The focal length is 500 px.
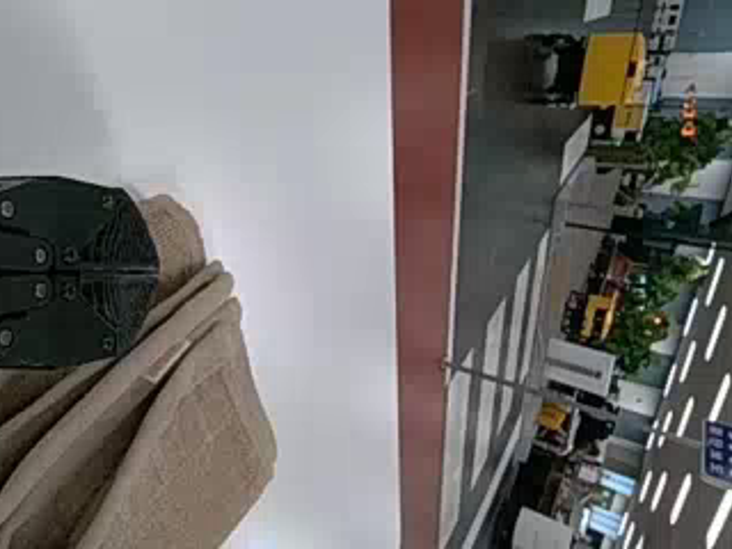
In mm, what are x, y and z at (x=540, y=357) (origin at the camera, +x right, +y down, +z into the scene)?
(2670, 1287, 7890)

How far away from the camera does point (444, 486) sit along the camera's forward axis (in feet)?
15.15

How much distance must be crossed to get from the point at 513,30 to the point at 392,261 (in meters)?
3.64

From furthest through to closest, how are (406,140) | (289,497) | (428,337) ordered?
(428,337), (406,140), (289,497)

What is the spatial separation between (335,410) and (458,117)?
2.76m

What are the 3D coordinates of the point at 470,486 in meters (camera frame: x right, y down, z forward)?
(1.140, 2.354, 5.617)

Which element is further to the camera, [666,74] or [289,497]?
[666,74]

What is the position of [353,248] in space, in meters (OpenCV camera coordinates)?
(-0.013, -0.024, 0.458)

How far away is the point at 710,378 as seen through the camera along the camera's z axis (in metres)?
9.60

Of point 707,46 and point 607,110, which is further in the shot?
point 707,46

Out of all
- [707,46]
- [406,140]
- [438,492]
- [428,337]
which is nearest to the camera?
[406,140]

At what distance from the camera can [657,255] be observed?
42.861 ft

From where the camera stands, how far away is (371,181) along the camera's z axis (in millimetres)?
459

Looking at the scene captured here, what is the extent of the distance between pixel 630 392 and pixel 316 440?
1572.1 centimetres

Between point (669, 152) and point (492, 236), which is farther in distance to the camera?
point (669, 152)

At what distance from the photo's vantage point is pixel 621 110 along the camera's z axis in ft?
26.16

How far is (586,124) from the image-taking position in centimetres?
763.7

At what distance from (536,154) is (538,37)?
116.8cm

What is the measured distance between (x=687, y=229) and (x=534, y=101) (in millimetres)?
2811

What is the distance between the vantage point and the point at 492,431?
606.3 centimetres

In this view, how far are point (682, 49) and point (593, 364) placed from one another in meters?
9.99

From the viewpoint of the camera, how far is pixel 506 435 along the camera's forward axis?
6.97 metres

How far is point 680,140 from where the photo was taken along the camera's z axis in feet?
26.30
